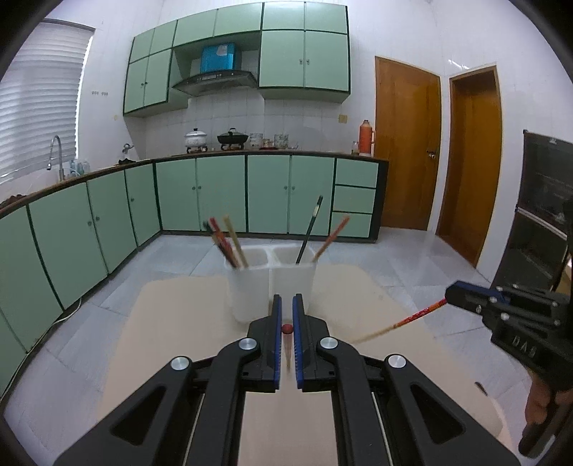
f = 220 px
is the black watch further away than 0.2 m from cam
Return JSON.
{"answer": null}
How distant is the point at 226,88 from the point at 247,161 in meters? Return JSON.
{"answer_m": 1.01}
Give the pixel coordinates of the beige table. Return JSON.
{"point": [172, 323]}
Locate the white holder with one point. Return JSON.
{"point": [272, 283]}
